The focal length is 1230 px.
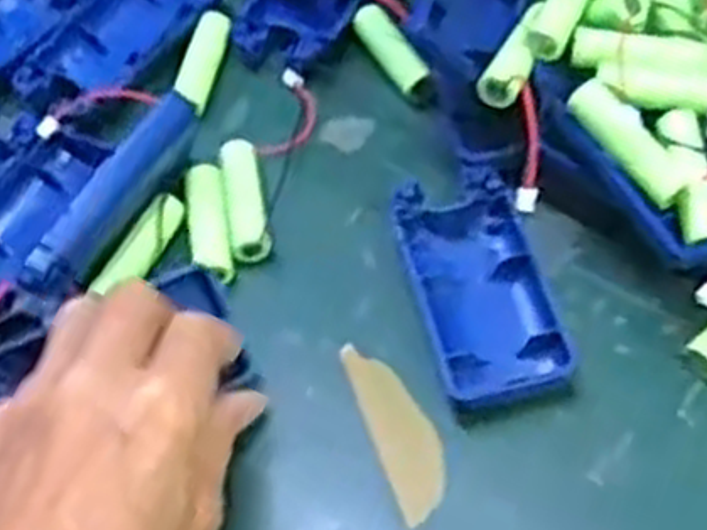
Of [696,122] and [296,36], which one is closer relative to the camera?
[696,122]

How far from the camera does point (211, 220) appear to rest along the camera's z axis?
1.506 ft

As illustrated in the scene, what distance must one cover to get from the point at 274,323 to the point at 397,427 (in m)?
0.062

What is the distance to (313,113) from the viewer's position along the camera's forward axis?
0.498 metres

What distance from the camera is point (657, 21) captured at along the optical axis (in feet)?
1.463

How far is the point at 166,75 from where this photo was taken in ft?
1.658

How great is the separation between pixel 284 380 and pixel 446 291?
0.065 metres

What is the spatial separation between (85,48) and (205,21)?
53 millimetres

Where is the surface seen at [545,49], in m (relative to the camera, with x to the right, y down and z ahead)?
(0.069, -0.077, 0.442)

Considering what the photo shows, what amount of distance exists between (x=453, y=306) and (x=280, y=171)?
0.304 feet

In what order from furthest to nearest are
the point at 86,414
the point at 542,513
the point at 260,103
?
1. the point at 260,103
2. the point at 542,513
3. the point at 86,414

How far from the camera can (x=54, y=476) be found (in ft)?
1.106

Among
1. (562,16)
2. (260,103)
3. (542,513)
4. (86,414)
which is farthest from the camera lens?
(260,103)

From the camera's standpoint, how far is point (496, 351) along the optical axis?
0.423m

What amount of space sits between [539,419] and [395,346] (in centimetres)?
5.7

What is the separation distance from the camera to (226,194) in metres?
0.463

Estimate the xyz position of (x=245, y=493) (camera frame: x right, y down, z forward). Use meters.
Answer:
(-0.036, 0.076, 0.408)

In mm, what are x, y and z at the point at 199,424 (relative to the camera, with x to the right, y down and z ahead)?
(-45, 46, 359)

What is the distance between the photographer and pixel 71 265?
43.1cm

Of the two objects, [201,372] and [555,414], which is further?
[555,414]

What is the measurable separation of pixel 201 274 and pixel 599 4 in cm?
17.3

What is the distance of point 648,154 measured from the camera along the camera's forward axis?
41.0 cm

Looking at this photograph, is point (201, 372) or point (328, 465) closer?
point (201, 372)
